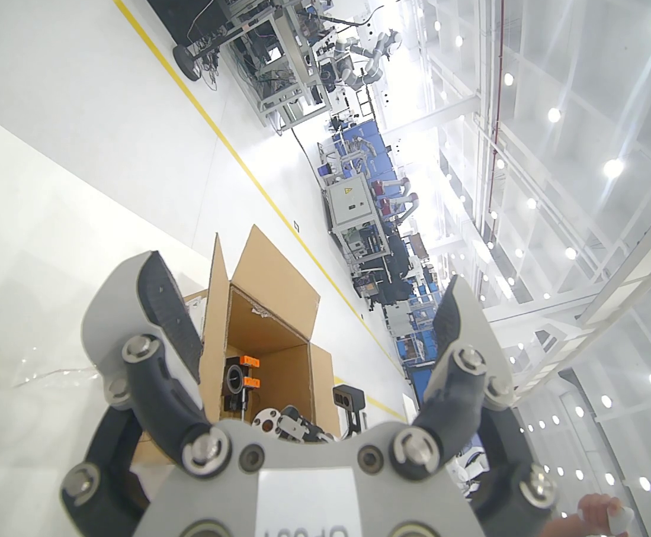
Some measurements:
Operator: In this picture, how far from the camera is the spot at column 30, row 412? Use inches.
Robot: 11.3 in.
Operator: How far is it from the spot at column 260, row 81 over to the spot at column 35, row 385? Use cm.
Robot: 417.0 cm.
